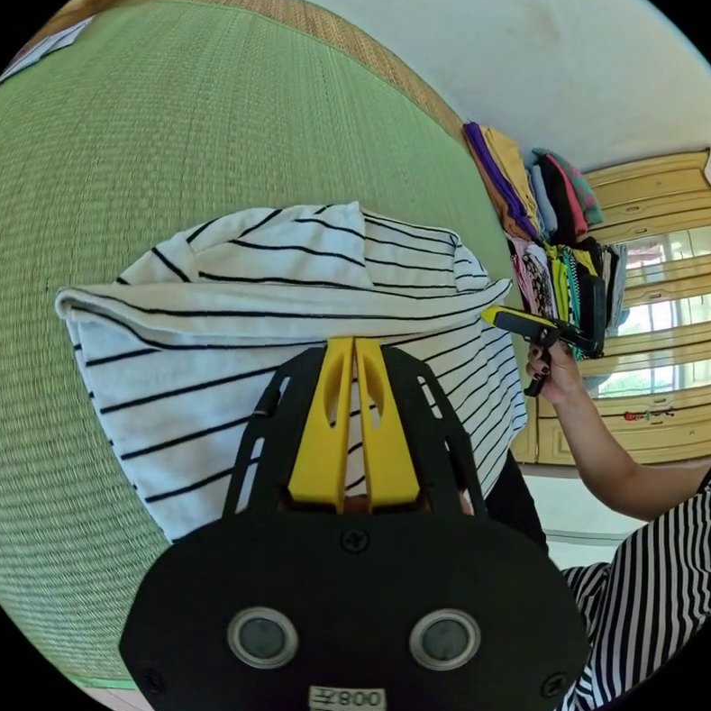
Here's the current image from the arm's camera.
> What depth does the camera see point [327, 283] at?
A. 25.1 cm
B. 38.0 cm
A.
> How far is point [193, 476] from where the picture was taken?
A. 26.2 cm
B. 15.6 cm
B.
> What depth would a depth sensor at the camera report for point [208, 197]?
A. 18.9 cm
B. 30.1 cm
A.
> Measure the straight-line distance from point [208, 197] to point [540, 439].
A. 303.8 cm
B. 612.6 cm
A.
> Point [328, 302] and point [211, 213]: distance?
A. 8.3 cm
B. 14.4 cm
B.
> How far is point [327, 283] to point [193, 476]?
A. 21.3 cm
B. 10.3 cm
C. 14.8 cm
A.
> How far is point [211, 213] from where the picture was taken?
A. 7.9 cm
B. 19.1 cm
C. 29.8 cm
D. 12.3 cm
B.
> Which of these is closer to the viewer: point [328, 302] or point [508, 179]?
A. point [508, 179]
B. point [328, 302]
B.
